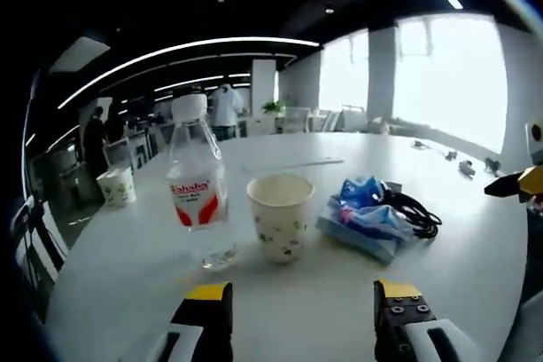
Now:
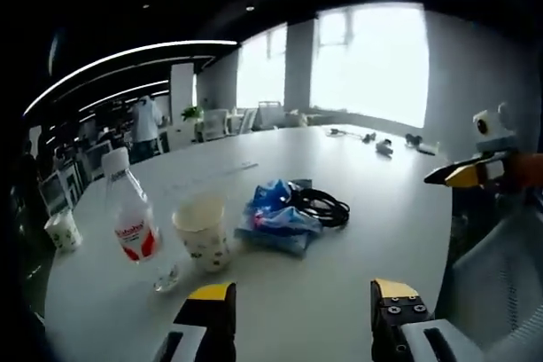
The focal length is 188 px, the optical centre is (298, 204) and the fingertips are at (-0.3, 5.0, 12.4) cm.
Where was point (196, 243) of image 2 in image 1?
[270, 222]
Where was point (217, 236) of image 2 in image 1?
[297, 221]
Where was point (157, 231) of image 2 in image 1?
[224, 198]
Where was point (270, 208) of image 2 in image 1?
[359, 205]
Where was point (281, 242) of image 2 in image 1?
[368, 244]
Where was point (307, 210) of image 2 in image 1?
[399, 214]
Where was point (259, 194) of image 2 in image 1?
[347, 188]
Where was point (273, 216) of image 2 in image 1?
[364, 212]
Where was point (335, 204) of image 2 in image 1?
[425, 215]
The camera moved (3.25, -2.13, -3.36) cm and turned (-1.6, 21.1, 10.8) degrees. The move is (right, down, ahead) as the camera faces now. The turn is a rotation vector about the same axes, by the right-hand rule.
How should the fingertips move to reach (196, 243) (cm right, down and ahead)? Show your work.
In image 1: (270, 222)
Lens distortion: too large to triangulate
Depth ≈ 18.2 cm
Right of the camera ≈ -11.3 cm
Down from the camera ≈ 4.3 cm
From the fingertips = (right, down, depth) - fingertips = (-11.3, 4.3, 18.2) - (-0.3, 5.0, 12.4) = (-11.0, -0.7, 5.8) cm
Would the fingertips close on that exact spot? no
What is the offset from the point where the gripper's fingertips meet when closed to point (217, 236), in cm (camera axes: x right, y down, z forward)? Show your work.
In image 1: (297, 221)
Lens distortion: too large to triangulate
Depth ≈ 19.7 cm
Right of the camera ≈ -9.2 cm
Down from the camera ≈ 3.6 cm
From the fingertips = (right, down, depth) - fingertips = (-9.2, 3.6, 19.7) - (-0.3, 5.0, 12.4) = (-8.9, -1.4, 7.3) cm
Would the fingertips close on that exact spot? no
